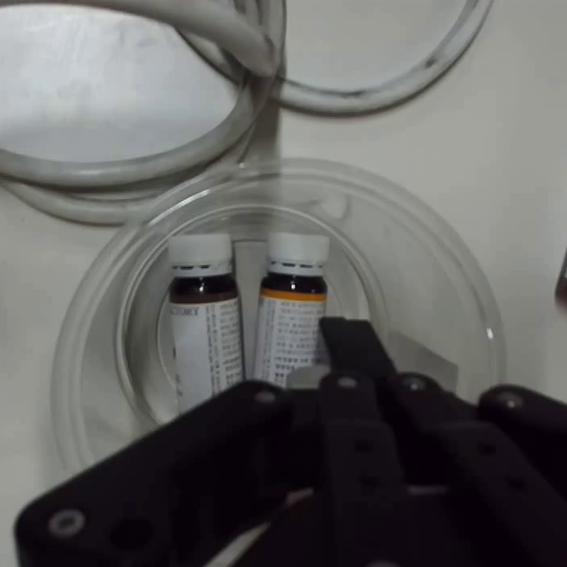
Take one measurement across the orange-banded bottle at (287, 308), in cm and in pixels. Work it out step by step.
True size ≈ 2.3 cm
Opposite edges: (258, 306), (325, 312)
Size in pixels = sqrt((325 - 258)^2 + (312 - 306)^2) = 67 px
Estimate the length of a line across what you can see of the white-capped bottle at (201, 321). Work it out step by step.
True size ≈ 2.3 cm
Opposite edges: (171, 324), (240, 319)
Size in pixels = sqrt((240 - 171)^2 + (324 - 319)^2) = 69 px
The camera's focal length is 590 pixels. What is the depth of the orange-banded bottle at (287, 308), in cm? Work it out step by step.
Distance from the camera = focal length * true size / size in pixels = 590 * 2.3 / 67 = 20.3 cm
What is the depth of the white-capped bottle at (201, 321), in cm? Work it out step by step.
Distance from the camera = focal length * true size / size in pixels = 590 * 2.3 / 69 = 19.7 cm
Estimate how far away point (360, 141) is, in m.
0.218
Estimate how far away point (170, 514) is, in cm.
9.3
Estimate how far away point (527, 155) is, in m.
0.225
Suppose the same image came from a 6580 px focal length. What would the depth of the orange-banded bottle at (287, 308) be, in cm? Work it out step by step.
Distance from the camera = focal length * true size / size in pixels = 6580 * 2.3 / 67 = 225.9 cm
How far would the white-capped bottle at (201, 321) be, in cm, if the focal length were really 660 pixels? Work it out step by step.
Distance from the camera = focal length * true size / size in pixels = 660 * 2.3 / 69 = 22.0 cm
